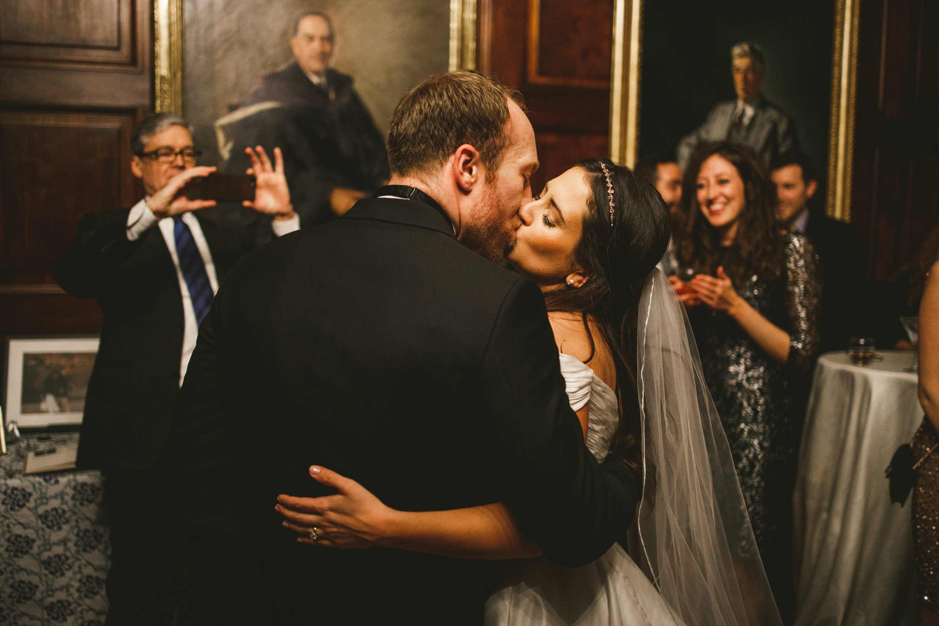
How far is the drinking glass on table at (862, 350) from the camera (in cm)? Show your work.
Opposite edges: (860, 335), (860, 365)
Real size ≈ 12.6 cm
Size in the image = 365 − 335 = 30 px
Focal length ≈ 650 px
Depth = focal length × real size / size in the image = 650 × 12.6 / 30 = 273.0 cm
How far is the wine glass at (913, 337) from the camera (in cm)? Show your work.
Opposite edges: (909, 316), (909, 371)
Real size ≈ 23.3 cm
Size in the image = 371 − 316 = 55 px
Depth = focal length × real size / size in the image = 650 × 23.3 / 55 = 275.4 cm
